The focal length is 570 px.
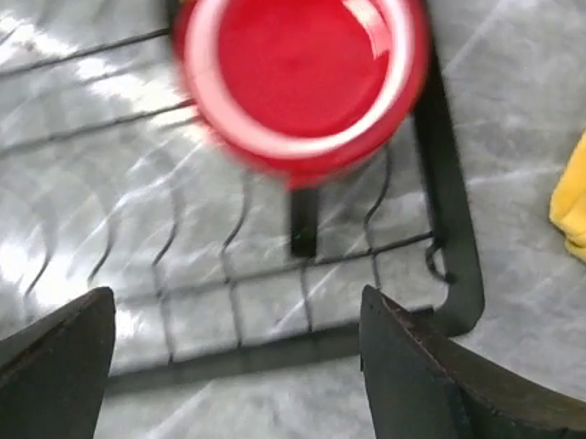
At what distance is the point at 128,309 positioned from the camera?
302 mm

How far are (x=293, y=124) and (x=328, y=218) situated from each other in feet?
0.380

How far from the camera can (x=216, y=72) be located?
186mm

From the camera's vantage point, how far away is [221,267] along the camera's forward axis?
0.299m

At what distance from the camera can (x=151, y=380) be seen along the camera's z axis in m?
0.251

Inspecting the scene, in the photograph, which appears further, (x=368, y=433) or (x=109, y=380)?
(x=368, y=433)

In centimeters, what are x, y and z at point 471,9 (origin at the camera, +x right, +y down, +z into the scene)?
(9.0, -10.6, 29.4)

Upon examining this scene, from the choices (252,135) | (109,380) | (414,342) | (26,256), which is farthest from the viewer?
(26,256)

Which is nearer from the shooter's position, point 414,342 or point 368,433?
point 414,342

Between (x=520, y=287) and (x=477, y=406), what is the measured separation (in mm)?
244

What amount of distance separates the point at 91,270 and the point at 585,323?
26.2 centimetres

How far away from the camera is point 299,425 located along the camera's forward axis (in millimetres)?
304

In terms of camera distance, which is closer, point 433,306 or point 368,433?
point 433,306

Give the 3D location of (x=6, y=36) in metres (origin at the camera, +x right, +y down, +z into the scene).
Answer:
(-0.155, -0.099, 0.296)

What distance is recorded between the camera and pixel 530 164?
296 mm

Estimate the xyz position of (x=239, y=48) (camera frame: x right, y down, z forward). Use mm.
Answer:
(-18, -56, 186)

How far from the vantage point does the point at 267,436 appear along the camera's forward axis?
0.999 feet

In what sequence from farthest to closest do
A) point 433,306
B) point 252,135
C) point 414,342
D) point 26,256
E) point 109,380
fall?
1. point 26,256
2. point 433,306
3. point 109,380
4. point 252,135
5. point 414,342

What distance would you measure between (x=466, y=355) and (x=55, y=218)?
10.08 inches

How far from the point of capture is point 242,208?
297mm

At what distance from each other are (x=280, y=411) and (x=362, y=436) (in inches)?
1.81

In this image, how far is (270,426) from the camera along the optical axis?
0.304 m

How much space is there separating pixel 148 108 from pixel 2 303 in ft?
0.439
